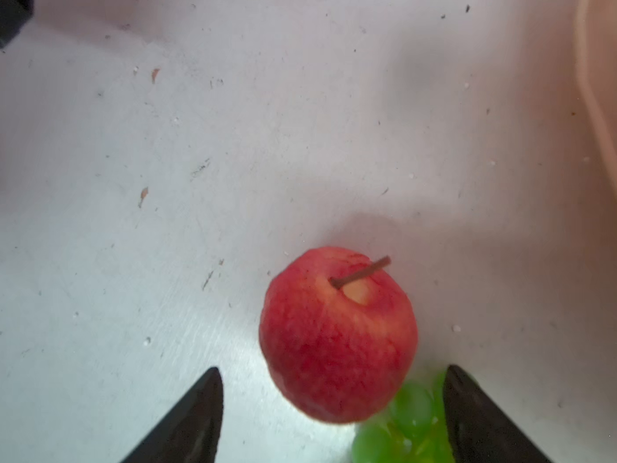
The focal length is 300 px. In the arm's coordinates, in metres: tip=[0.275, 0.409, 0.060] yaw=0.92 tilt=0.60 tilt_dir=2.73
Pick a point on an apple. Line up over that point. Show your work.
Apple: at (336, 339)
Going straight down, the gripper lands at: (329, 381)
Error right in the picture ≈ 0.003 m
Error up in the picture ≈ 0.015 m
Picture right, in the arm's axes = (cos(yaw), sin(yaw)) = (cos(0.92), sin(0.92)) = (0.606, 0.796)
Picture up, in the arm's axes = (-sin(yaw), cos(yaw)) = (-0.796, 0.606)
Move = error right * picture right + error up * picture up = 0.003 * (0.606, 0.796) + 0.015 * (-0.796, 0.606) = (-0.010, 0.011) m
New position = tip + move = (0.275, 0.409) + (-0.010, 0.011) = (0.265, 0.420) m
Distance to move = sqrt((-0.010)^2 + 0.011^2) = 0.015 m
Lined up before moving (within 0.02 m)? 0.015 < 0.02, so yes
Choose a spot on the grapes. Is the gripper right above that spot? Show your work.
Grapes: at (403, 436)
Going straight down, the gripper lands at: (329, 381)
Error right in the picture ≈ 0.024 m
Error up in the picture ≈ -0.030 m
Picture right, in the arm's axes = (cos(yaw), sin(yaw)) = (cos(0.92), sin(0.92)) = (0.606, 0.796)
Picture up, in the arm's axes = (-sin(yaw), cos(yaw)) = (-0.796, 0.606)
Move = error right * picture right + error up * picture up = 0.024 * (0.606, 0.796) + (-0.030) * (-0.796, 0.606) = (0.038, 0.001) m
New position = tip + move = (0.275, 0.409) + (0.038, 0.001) = (0.313, 0.410) m
Distance to move = sqrt(0.038^2 + 0.001^2) = 0.038 m
Lined up (within 0.02 m)? 0.038 >= 0.02, so no
